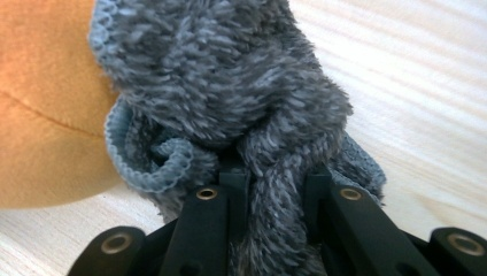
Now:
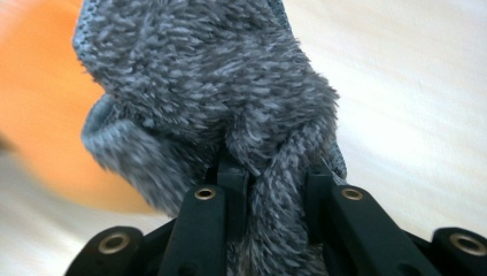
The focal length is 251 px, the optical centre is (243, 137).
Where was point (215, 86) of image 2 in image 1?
moved
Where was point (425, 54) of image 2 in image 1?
out of view
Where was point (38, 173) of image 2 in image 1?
out of view
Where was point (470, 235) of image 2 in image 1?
on the gripper
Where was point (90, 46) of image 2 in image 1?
moved
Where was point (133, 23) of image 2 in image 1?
moved
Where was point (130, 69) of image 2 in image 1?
moved
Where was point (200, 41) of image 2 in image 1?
moved
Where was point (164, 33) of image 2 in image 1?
moved
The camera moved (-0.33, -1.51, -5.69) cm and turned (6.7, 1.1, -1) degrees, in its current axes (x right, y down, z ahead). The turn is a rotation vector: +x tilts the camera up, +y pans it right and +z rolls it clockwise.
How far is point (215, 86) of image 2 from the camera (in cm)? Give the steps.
In image 1: it moved, so can't triangulate
Depth ≈ 7.3 cm
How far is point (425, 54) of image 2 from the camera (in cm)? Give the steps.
In image 1: out of view, so can't triangulate
Depth ≈ 21.1 cm
